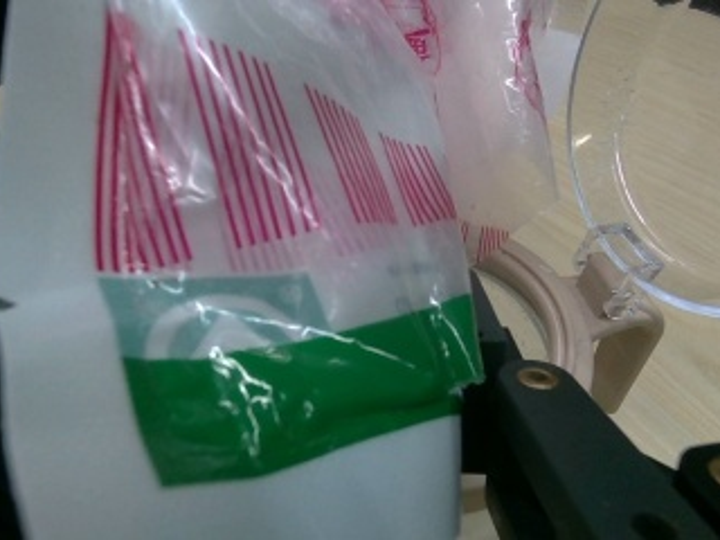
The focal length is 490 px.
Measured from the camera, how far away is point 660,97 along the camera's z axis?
35.3cm

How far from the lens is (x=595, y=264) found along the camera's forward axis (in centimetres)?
12.2

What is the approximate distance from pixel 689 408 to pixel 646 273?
124 millimetres

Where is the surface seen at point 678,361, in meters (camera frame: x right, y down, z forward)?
(0.142, 0.041, 0.209)

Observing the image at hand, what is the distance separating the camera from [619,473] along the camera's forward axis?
52mm

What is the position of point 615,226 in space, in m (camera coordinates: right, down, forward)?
(0.064, -0.011, 0.118)

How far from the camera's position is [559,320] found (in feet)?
0.39

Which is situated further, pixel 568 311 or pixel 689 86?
pixel 689 86

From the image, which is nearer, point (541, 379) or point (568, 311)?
point (541, 379)

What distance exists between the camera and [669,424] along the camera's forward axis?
0.19 metres

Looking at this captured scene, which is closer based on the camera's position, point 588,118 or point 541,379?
point 541,379

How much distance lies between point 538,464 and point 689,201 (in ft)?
0.94

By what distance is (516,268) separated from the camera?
125 millimetres

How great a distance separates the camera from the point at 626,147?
31.5 cm

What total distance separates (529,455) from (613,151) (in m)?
0.09

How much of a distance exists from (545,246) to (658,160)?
4.56 inches

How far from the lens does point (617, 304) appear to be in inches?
4.74

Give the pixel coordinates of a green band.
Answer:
[280,381]
